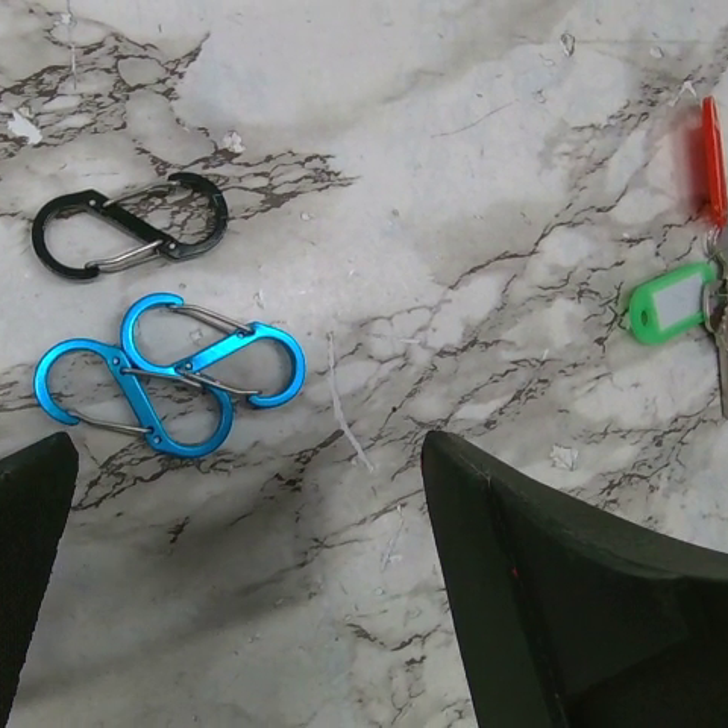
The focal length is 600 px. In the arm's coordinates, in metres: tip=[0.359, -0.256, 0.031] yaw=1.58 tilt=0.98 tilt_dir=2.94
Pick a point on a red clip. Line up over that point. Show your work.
Red clip: pixel (712, 122)
Spot straight below the gripper: (232, 443)
Gap right in the image ≈ 0.176 m
Gap up in the image ≈ 0.112 m
Image right, in the arm's axes = (cos(yaw), sin(yaw)) = (cos(1.58), sin(1.58)) = (-0.009, 1.000)
Image up, in the arm's axes = (-sin(yaw), cos(yaw)) = (-1.000, -0.009)
Move = gap right × image right + gap up × image up = 0.176 × (-0.009, 1.000) + 0.112 × (-1.000, -0.009) = (-0.114, 0.175) m
New position = tip + move = (0.359, -0.256) + (-0.114, 0.175) = (0.245, -0.081) m
Distance to move = √((-0.114)² + 0.175²) = 0.209 m
Lined up already (within 0.02 m)? 0.209 ≥ 0.02, so no
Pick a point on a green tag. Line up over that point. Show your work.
Green tag: pixel (663, 304)
Spot straight below the gripper: (232, 443)
Gap right in the image ≈ 0.156 m
Gap up in the image ≈ 0.046 m
Image right, in the arm's axes = (cos(yaw), sin(yaw)) = (cos(1.58), sin(1.58)) = (-0.009, 1.000)
Image up, in the arm's axes = (-sin(yaw), cos(yaw)) = (-1.000, -0.009)
Move = gap right × image right + gap up × image up = 0.156 × (-0.009, 1.000) + 0.046 × (-1.000, -0.009) = (-0.047, 0.156) m
New position = tip + move = (0.359, -0.256) + (-0.047, 0.156) = (0.312, -0.100) m
Distance to move = √((-0.047)² + 0.156²) = 0.163 m
Lined up already (within 0.02 m)? 0.163 ≥ 0.02, so no
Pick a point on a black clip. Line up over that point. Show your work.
Black clip: pixel (158, 243)
Spot straight below the gripper: (232, 443)
Gap right in the image ≈ -0.022 m
Gap up in the image ≈ 0.052 m
Image right, in the arm's axes = (cos(yaw), sin(yaw)) = (cos(1.58), sin(1.58)) = (-0.009, 1.000)
Image up, in the arm's axes = (-sin(yaw), cos(yaw)) = (-1.000, -0.009)
Move = gap right × image right + gap up × image up = -0.022 × (-0.009, 1.000) + 0.052 × (-1.000, -0.009) = (-0.052, -0.022) m
New position = tip + move = (0.359, -0.256) + (-0.052, -0.022) = (0.307, -0.278) m
Distance to move = √((-0.052)² + (-0.022)²) = 0.056 m
Lined up already (within 0.02 m)? 0.056 ≥ 0.02, so no
